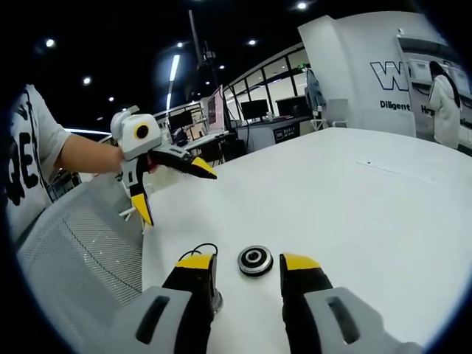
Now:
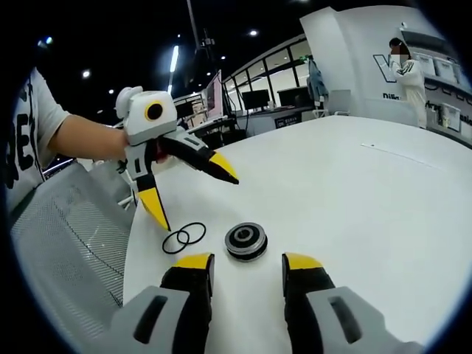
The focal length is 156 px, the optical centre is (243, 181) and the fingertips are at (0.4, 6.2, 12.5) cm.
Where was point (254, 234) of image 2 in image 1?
[262, 256]
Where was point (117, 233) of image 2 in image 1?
[118, 242]
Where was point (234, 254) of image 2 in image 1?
[245, 272]
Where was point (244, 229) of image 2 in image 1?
[254, 252]
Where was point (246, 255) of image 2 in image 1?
[255, 273]
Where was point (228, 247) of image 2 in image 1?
[239, 266]
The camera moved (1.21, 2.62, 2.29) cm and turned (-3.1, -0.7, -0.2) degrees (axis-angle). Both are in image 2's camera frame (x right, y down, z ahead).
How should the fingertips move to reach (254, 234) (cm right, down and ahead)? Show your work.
In image 1: (262, 256)
Lens distortion: too large to triangulate
Depth by eye ≈ 14.8 cm
Right of the camera ≈ 1.1 cm
Down from the camera ≈ 5.2 cm
Offset = (right, down, depth) - fingertips = (1.1, 5.2, 14.8) - (0.4, 6.2, 12.5) = (0.7, -1.0, 2.3) cm
Between the fingers? no
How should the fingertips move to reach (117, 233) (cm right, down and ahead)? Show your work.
In image 1: (118, 242)
Lens distortion: too large to triangulate
Depth by eye ≈ 21.2 cm
Right of the camera ≈ -23.8 cm
Down from the camera ≈ 9.9 cm
Offset = (right, down, depth) - fingertips = (-23.8, 9.9, 21.2) - (0.4, 6.2, 12.5) = (-24.2, 3.7, 8.7) cm
Between the fingers? no
